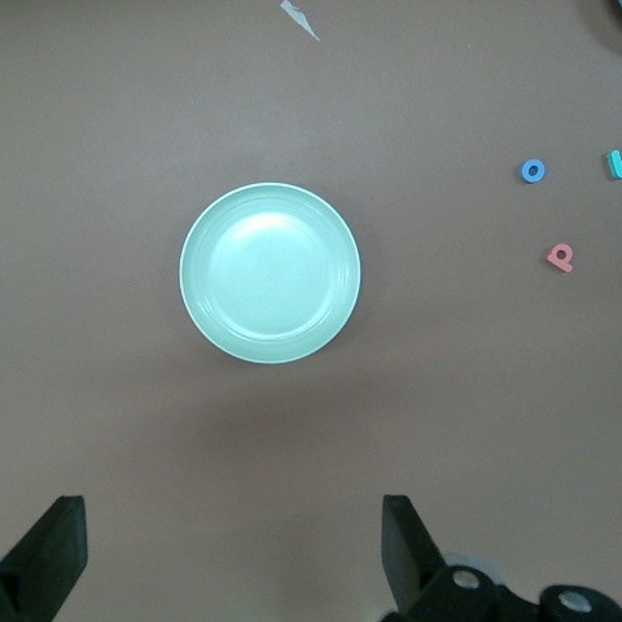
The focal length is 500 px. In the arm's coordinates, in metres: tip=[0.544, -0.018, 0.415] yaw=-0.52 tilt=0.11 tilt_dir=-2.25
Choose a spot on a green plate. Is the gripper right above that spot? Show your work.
Green plate: pixel (270, 272)
Going straight down, the gripper lands at: (264, 298)
Gap right in the picture ≈ 0.007 m
Gap up in the picture ≈ 0.028 m
Picture right, in the arm's axes = (cos(yaw), sin(yaw)) = (cos(-0.52), sin(-0.52)) = (0.868, -0.497)
Picture up, in the arm's axes = (-sin(yaw), cos(yaw)) = (0.497, 0.868)
Move = gap right × picture right + gap up × picture up = 0.007 × (0.868, -0.497) + 0.028 × (0.497, 0.868) = (0.020, 0.021) m
New position = tip + move = (0.544, -0.018) + (0.020, 0.021) = (0.564, 0.003) m
Length of the move = √(0.020² + 0.021²) = 0.029 m
Lined up (within 0.02 m)? 0.029 ≥ 0.02, so no
